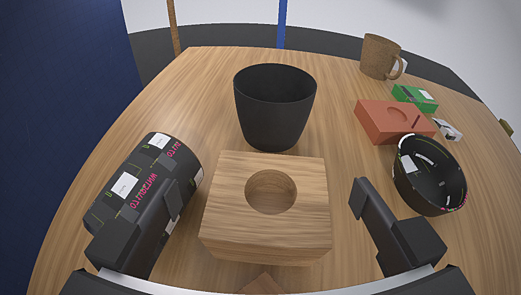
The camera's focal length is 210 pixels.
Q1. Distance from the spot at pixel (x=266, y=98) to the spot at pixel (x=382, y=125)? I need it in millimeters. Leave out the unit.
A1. 175

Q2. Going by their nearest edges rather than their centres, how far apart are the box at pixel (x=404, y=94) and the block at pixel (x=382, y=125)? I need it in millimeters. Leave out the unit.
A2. 8

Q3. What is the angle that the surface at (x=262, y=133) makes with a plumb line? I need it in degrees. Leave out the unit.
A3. 7

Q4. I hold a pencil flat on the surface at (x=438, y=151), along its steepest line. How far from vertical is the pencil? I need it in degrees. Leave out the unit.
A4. 16

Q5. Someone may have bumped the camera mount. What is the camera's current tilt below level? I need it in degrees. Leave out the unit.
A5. 47

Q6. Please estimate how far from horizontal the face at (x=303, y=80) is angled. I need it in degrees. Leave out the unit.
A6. 88

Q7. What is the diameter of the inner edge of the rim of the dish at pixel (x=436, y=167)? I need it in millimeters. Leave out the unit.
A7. 121

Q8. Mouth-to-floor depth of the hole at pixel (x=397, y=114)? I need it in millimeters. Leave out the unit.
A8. 5

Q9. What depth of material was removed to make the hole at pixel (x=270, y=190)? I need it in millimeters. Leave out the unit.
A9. 23

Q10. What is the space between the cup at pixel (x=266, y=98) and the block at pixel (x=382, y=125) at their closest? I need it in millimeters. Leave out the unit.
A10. 103

